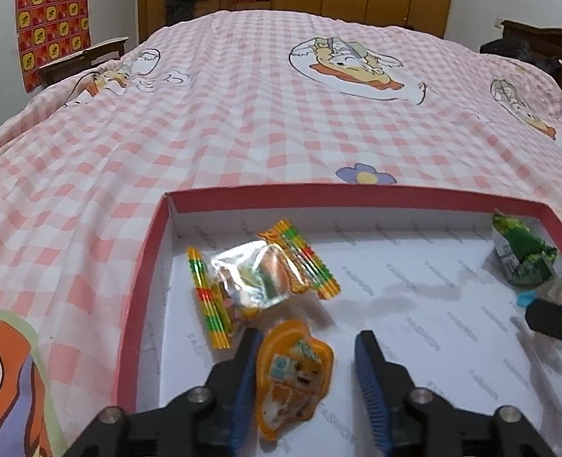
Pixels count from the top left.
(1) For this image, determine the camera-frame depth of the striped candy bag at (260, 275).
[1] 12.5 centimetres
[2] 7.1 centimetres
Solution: [1] 12.5 centimetres
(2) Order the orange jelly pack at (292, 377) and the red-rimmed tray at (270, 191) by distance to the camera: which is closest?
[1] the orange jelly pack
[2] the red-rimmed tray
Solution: [1] the orange jelly pack
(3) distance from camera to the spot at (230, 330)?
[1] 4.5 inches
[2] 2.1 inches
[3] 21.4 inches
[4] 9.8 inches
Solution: [1] 4.5 inches
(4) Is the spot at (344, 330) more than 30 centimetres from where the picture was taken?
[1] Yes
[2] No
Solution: [2] No
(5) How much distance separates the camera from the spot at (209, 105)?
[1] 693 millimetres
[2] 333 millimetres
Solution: [2] 333 millimetres
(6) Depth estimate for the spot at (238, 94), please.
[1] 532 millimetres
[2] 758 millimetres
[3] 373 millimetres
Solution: [3] 373 millimetres
